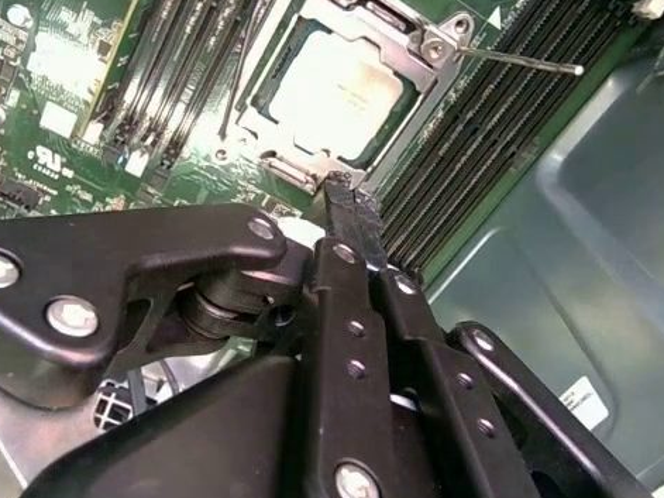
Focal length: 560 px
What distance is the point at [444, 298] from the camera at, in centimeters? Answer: 26.6
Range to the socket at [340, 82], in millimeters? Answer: 219
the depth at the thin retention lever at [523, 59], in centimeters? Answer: 21.6
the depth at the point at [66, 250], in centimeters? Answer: 8.0
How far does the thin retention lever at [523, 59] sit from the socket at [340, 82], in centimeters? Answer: 6.9
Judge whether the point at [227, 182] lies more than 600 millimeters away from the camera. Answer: no
